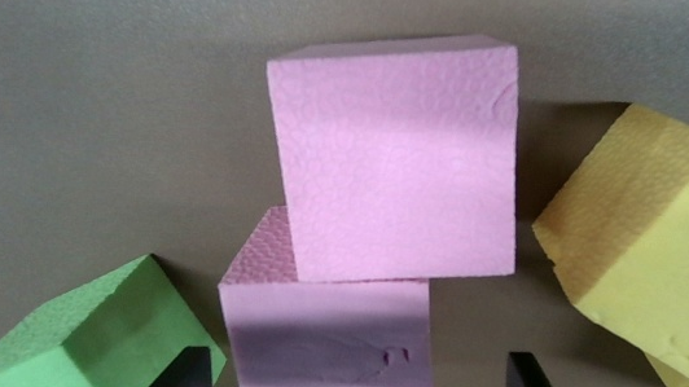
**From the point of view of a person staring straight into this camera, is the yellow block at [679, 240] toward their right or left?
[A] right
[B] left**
B

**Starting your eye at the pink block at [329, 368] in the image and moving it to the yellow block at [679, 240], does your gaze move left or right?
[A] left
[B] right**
B

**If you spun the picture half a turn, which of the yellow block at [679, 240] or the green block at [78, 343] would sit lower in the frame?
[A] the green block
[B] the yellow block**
B

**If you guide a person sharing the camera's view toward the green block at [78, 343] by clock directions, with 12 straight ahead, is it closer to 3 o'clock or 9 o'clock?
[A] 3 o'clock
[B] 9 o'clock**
B

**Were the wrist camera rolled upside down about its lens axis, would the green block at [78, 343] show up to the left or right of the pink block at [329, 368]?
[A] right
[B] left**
A

